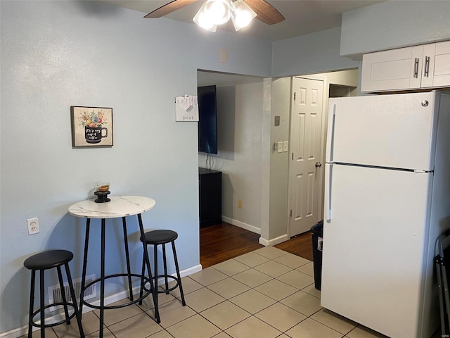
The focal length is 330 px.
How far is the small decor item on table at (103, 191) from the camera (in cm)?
248.4
